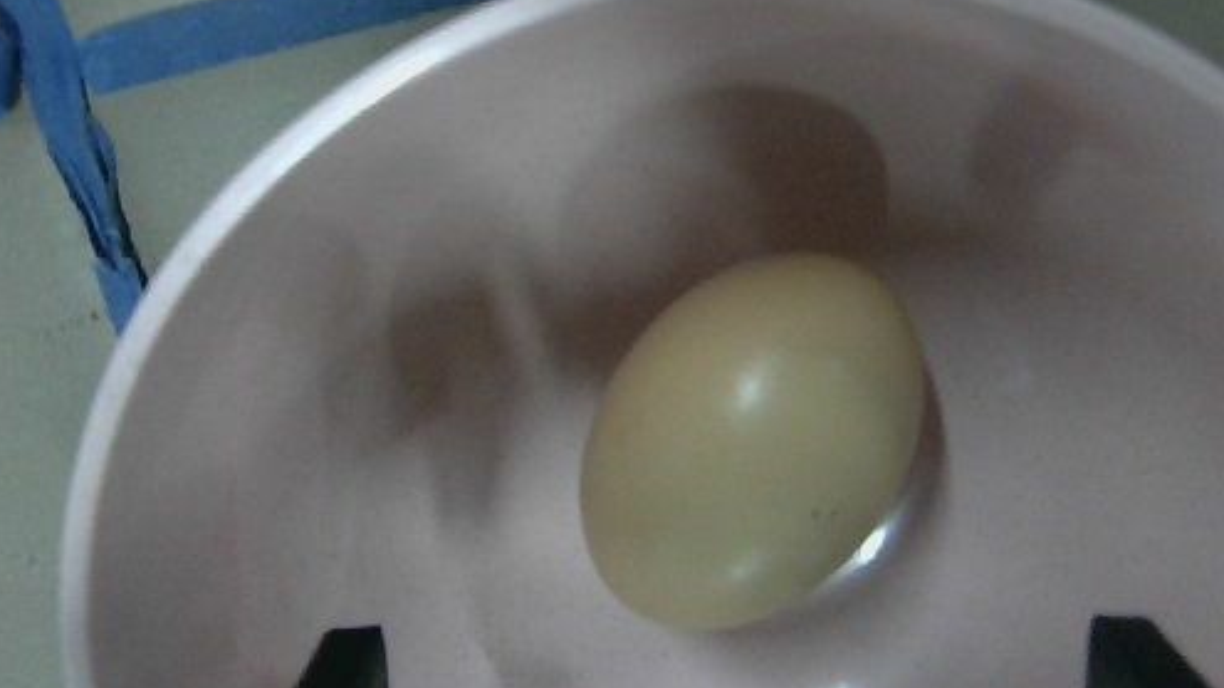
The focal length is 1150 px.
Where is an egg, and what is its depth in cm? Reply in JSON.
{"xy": [750, 446], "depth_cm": 14.9}
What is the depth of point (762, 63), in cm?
14.4
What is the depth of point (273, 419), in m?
0.147
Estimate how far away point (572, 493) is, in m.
0.184
